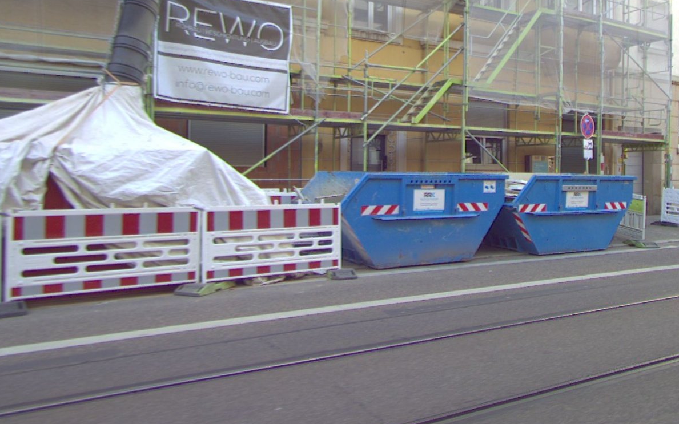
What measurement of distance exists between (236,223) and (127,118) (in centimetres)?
197

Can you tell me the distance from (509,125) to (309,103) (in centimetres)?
487

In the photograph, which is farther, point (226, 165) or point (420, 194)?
point (226, 165)

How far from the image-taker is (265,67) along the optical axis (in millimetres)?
10369

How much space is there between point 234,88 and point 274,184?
9.89 ft

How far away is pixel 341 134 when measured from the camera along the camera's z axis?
1325 cm

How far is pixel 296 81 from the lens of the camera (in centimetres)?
1246

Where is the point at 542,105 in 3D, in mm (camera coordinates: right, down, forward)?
(6052, -3030, 16123)

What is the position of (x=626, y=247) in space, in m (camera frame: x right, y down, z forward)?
(5.80, 0.69, 11.03)

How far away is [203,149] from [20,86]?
340 centimetres

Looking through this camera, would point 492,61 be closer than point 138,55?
No

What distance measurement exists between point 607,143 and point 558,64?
3.12 meters

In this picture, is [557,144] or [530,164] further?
[557,144]

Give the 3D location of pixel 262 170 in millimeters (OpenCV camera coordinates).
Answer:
(-1665, -880, 12539)

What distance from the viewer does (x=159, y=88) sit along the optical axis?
9.60 m

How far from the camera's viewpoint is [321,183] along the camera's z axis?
10.5 m

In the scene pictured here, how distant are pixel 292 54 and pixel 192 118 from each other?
262 centimetres

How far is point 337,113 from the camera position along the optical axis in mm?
11262

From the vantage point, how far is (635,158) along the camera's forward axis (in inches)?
758

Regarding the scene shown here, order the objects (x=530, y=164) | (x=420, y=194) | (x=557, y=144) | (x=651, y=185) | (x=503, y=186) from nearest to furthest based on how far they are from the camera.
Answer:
(x=420, y=194) < (x=503, y=186) < (x=530, y=164) < (x=557, y=144) < (x=651, y=185)

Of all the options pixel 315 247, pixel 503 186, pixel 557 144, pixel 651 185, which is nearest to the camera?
pixel 315 247

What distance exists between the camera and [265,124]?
12.5m

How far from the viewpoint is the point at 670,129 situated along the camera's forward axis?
62.5 feet
